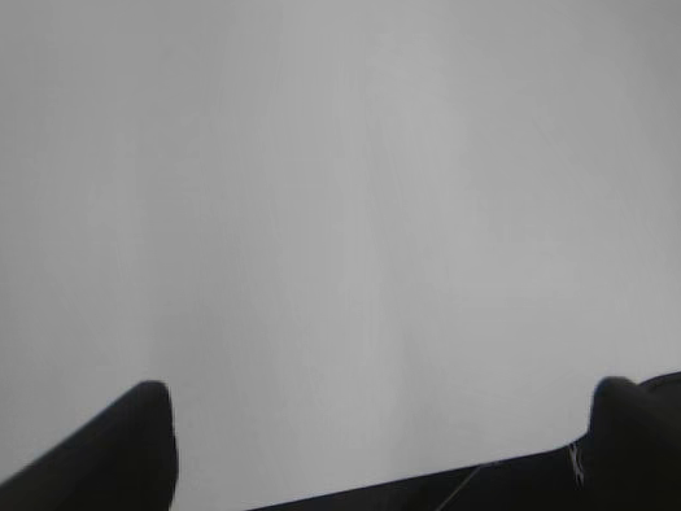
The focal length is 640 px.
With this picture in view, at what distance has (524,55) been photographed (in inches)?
13.43

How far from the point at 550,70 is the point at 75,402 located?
0.30 meters

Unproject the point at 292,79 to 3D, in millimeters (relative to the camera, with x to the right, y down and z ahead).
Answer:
(-26, -96, 347)

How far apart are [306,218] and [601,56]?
181mm

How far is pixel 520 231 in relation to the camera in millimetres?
324

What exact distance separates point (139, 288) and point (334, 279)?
0.10 meters

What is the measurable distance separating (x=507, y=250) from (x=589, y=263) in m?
0.04

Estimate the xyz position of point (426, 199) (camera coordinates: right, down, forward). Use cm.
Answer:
(4.5, -2.9, 33.1)

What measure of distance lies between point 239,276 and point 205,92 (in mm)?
103

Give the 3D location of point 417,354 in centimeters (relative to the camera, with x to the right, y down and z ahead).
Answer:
(3.8, 4.9, 31.7)

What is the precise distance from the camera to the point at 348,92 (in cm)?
34.3

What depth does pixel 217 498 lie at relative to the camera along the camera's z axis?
0.31 meters

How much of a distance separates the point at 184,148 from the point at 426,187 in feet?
0.43

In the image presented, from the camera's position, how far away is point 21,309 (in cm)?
33.2

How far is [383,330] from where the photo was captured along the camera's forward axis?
0.32 m

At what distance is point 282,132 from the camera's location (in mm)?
342

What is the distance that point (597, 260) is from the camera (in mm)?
319

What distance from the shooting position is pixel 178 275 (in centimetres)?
33.1
